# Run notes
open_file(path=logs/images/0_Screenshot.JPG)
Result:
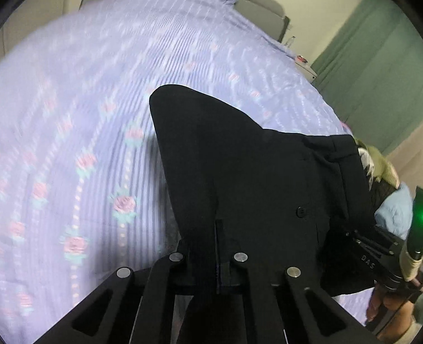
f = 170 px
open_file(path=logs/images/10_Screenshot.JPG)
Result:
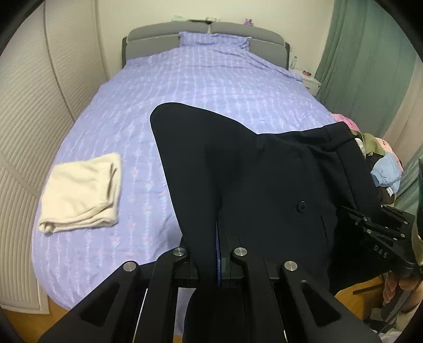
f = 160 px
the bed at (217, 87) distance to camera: 0.79m.
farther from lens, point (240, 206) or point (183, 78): Point (183, 78).
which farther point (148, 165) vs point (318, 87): Point (318, 87).
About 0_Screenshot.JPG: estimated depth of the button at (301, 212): 0.18m.
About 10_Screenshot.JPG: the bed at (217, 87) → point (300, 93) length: 0.70m.
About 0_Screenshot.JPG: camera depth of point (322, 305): 0.04m.
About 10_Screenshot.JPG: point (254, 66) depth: 1.12m.
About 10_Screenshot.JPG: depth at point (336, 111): 1.42m.
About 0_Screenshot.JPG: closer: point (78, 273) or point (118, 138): Point (78, 273).
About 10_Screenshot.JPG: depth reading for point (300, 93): 0.98m.
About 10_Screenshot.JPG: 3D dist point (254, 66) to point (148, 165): 1.26m.
